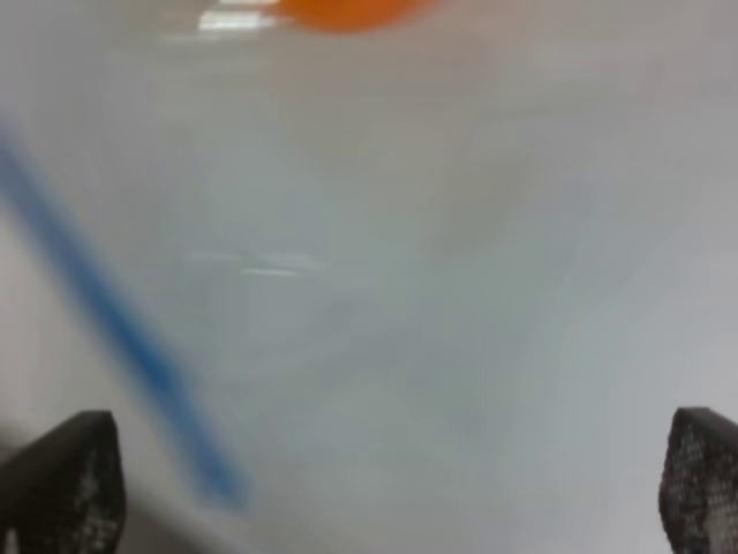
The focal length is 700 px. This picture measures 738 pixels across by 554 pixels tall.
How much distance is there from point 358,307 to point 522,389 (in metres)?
0.078

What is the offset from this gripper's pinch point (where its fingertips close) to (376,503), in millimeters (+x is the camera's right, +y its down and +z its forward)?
(0, 75, 209)

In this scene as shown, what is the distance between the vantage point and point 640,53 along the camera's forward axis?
20.0cm

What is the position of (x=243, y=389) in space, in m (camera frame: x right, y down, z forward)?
(-0.066, 0.058, 0.367)

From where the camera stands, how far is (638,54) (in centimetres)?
20.1

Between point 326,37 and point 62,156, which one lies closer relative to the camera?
point 326,37

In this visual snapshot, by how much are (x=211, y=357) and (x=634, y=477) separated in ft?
0.721

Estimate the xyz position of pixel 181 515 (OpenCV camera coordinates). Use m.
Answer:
(-0.118, 0.148, 0.441)

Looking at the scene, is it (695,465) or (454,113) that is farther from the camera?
(454,113)

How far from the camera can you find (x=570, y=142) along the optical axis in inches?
8.79

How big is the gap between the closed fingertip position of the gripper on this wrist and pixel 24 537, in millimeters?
55

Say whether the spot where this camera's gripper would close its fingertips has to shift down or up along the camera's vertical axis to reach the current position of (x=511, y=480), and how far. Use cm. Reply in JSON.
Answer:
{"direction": "down", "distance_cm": 4.9}

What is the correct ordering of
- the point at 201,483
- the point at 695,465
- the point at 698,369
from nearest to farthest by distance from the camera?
the point at 695,465 → the point at 698,369 → the point at 201,483

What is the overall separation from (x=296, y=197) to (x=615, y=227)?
0.137 meters

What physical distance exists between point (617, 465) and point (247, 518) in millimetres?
231

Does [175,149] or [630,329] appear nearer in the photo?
[630,329]

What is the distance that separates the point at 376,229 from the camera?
0.918 ft

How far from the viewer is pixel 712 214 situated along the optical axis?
20.0 cm

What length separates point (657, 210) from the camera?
210 mm

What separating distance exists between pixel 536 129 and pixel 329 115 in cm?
8.9

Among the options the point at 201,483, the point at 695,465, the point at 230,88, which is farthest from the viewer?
the point at 201,483

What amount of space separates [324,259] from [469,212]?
0.077 m

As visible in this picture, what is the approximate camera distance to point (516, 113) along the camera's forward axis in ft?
0.753

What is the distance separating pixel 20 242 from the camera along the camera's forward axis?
0.465 meters

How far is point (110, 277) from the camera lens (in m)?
0.408

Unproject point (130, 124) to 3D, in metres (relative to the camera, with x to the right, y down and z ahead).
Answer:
(-0.122, -0.078, 0.359)

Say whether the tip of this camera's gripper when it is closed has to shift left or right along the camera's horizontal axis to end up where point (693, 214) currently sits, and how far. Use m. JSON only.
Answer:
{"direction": "right", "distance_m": 0.090}
